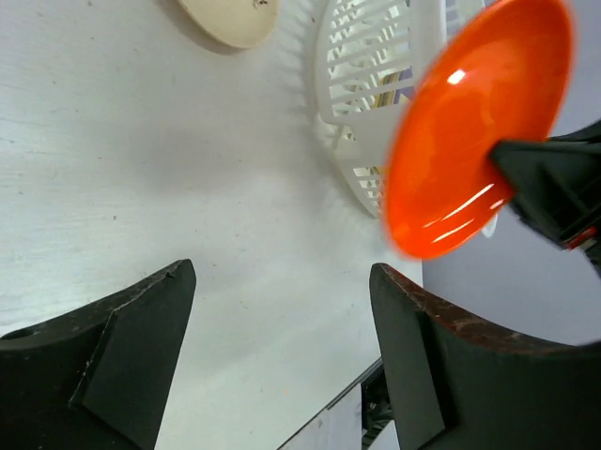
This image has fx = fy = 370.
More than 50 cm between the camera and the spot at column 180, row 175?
No

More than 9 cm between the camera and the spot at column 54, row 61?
Yes

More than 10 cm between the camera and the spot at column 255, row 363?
Yes

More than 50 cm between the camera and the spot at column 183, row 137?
No

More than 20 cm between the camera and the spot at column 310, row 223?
Yes

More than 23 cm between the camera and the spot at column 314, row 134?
Yes

